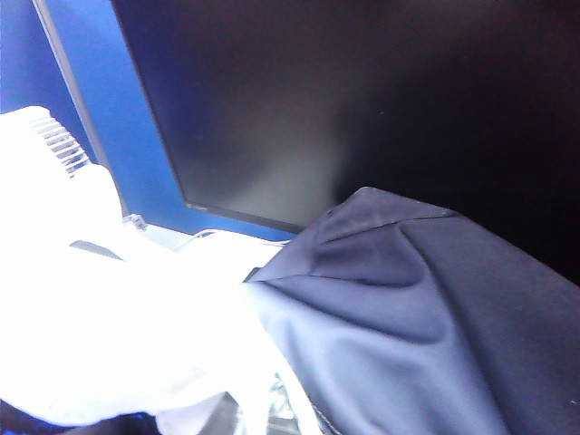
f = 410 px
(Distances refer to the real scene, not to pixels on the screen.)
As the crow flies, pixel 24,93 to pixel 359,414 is 0.744 m.
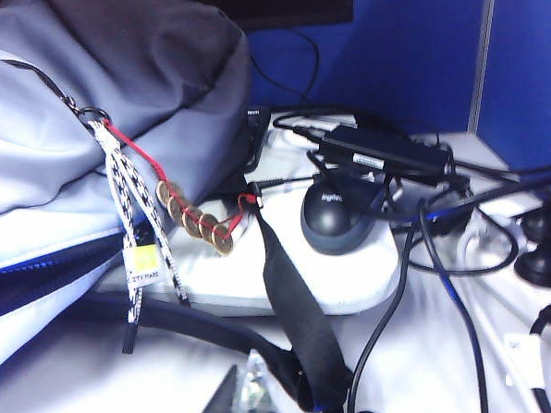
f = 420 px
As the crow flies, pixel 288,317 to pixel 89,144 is 0.179 m.
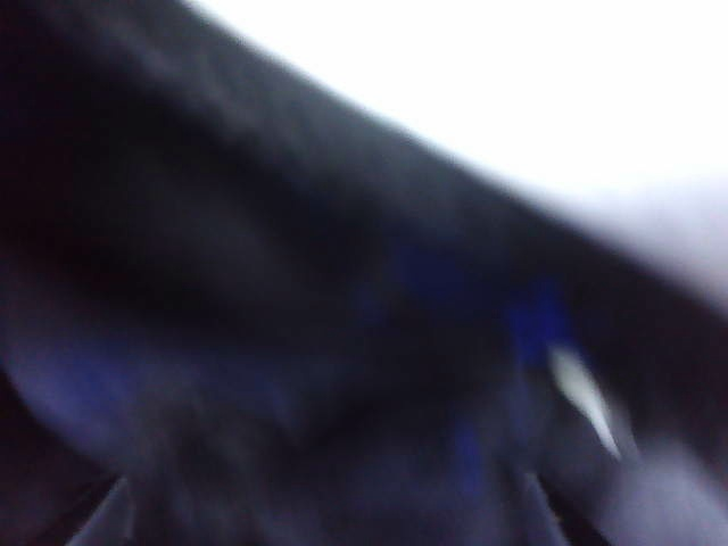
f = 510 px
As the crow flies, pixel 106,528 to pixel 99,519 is 0.002 m.
